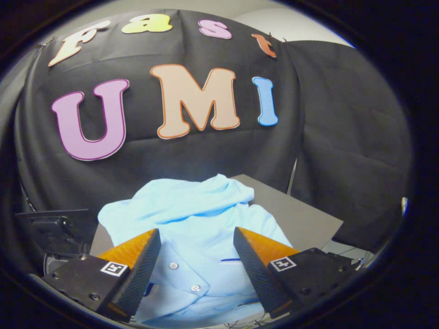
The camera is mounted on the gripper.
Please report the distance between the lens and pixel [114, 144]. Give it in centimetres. About 37.7 cm.
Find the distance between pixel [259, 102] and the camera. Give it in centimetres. About 61.9 cm.
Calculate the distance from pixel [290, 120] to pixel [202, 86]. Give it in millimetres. About 556 mm.
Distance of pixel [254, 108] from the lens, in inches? About 23.9 in.
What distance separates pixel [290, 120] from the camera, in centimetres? About 76.3 cm.
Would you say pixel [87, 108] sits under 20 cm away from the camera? No.
